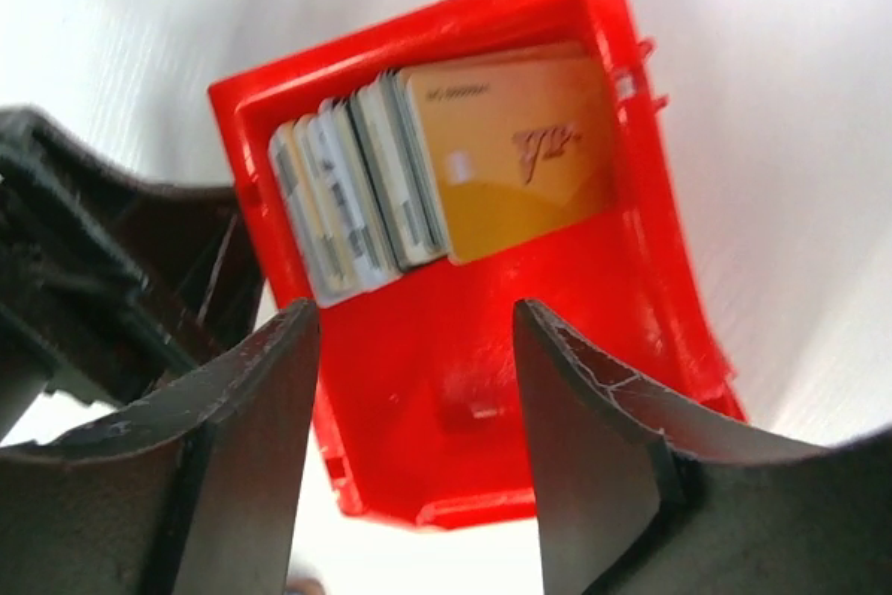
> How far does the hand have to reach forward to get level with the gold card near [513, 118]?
About 6.2 cm
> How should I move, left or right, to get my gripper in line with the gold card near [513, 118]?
Right
